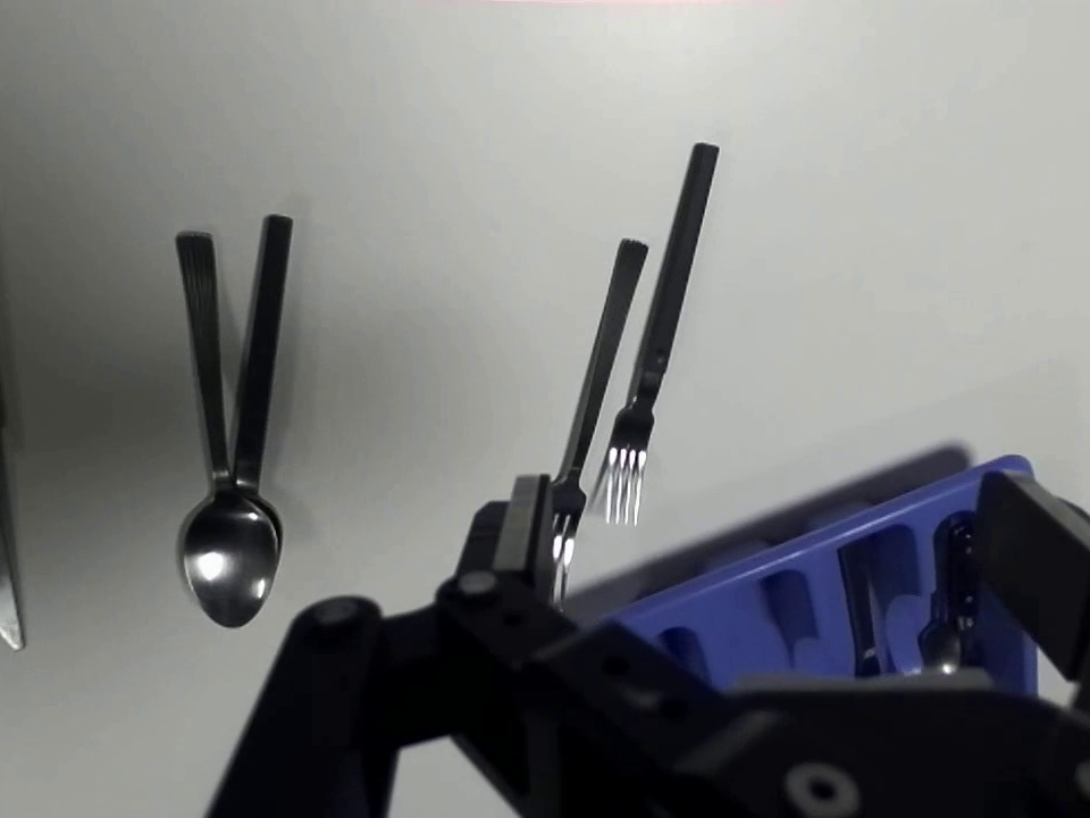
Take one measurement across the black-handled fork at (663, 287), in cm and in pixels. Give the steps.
Real size ≈ 20.2 cm
Endpoints: (612, 521), (694, 145)
Size in pixels = √((694 − 612)² + (521 − 145)²) = 385 px
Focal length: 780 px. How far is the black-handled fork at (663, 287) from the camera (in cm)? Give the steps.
Distance from the camera = focal length × real size ÷ size in pixels = 780 × 20.2 ÷ 385 = 40.9 cm
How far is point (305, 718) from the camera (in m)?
0.087
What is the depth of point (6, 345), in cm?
32.6
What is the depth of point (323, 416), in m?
0.372
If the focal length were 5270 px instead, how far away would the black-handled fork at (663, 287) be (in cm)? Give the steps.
Distance from the camera = focal length × real size ÷ size in pixels = 5270 × 20.2 ÷ 385 = 276.5 cm
